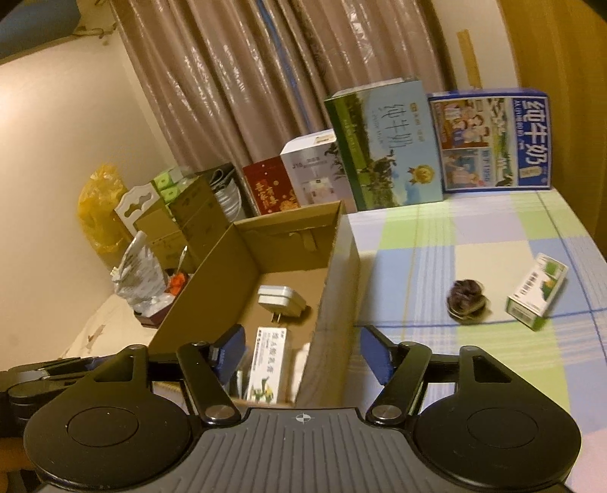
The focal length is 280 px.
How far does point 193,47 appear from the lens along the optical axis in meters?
1.22

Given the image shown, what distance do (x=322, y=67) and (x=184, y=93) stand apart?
919mm

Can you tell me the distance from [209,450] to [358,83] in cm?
153.5

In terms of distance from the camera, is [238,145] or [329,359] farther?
[238,145]

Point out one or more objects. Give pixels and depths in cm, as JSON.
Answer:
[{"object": "small green-white carton", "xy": [537, 290], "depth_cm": 28.1}]

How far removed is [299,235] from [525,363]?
404mm

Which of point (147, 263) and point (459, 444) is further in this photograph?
point (147, 263)

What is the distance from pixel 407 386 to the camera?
0.220 feet

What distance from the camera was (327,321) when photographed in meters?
0.29

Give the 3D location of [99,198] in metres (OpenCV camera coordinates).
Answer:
(-1.094, -0.342, 1.212)

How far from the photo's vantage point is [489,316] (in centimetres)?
32.1

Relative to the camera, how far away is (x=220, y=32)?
1158 millimetres

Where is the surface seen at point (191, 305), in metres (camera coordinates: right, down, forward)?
(-0.163, 0.063, 0.388)

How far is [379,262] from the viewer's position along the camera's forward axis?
49.3 cm

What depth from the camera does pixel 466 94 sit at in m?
0.43

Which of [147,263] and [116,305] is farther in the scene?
[116,305]

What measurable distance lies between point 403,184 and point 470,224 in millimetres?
170

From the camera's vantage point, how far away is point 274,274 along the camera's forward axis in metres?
0.57
